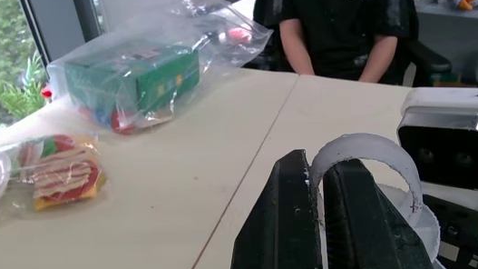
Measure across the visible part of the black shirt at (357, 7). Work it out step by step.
True size: about 42.9 cm
Edge pixels: (268, 13), (406, 5)
Size in pixels = sqrt((406 - 268)^2 + (13 - 5)^2) = 138 px
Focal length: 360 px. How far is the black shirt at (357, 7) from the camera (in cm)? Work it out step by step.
Distance = focal length * true size / size in pixels = 360 * 42.9 / 138 = 111.9 cm
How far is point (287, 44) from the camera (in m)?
1.14
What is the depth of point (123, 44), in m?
0.58
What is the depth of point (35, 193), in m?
0.41
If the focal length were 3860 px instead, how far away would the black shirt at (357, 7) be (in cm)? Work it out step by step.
Distance = focal length * true size / size in pixels = 3860 * 42.9 / 138 = 1200.0 cm
